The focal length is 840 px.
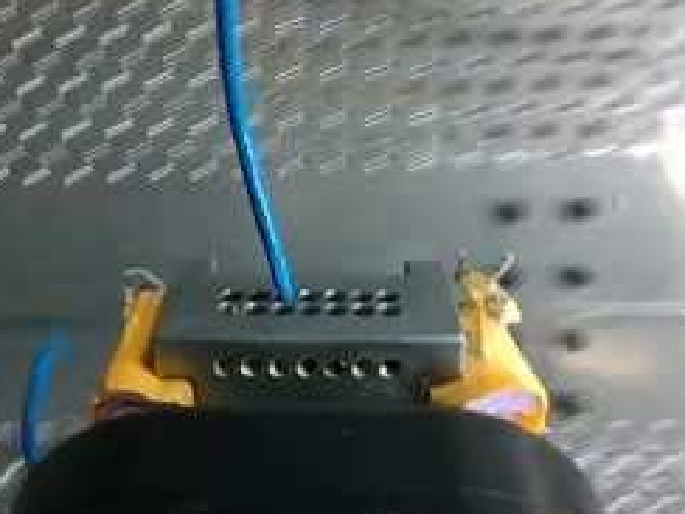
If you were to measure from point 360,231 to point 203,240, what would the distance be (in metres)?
0.074

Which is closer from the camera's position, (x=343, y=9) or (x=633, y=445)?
(x=343, y=9)

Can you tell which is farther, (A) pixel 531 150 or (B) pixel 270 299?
(A) pixel 531 150

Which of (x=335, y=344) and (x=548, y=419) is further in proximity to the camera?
(x=548, y=419)

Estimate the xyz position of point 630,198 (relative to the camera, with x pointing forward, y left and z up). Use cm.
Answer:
(38.0, -12.7, 2.6)

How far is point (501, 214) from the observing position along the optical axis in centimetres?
38.3

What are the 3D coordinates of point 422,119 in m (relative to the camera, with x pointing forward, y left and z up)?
(0.377, -0.036, 0.061)

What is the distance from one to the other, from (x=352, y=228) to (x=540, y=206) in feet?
0.279

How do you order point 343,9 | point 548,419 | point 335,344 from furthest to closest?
point 548,419 → point 343,9 → point 335,344

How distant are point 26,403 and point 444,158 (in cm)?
23.5

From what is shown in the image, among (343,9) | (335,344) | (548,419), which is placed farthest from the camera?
(548,419)

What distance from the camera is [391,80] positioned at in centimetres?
37.5

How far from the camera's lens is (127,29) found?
0.375 meters

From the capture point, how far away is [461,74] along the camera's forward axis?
1.224ft

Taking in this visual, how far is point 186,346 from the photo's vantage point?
11.6cm

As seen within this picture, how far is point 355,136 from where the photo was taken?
0.380 m

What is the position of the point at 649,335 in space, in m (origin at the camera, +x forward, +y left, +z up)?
(0.391, -0.140, -0.036)

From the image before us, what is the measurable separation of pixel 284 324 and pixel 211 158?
10.90 inches

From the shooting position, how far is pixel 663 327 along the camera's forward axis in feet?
1.279

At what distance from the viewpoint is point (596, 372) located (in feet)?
1.296

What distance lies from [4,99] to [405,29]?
0.186m

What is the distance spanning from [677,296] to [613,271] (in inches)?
1.22

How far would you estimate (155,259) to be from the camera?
1.292 ft
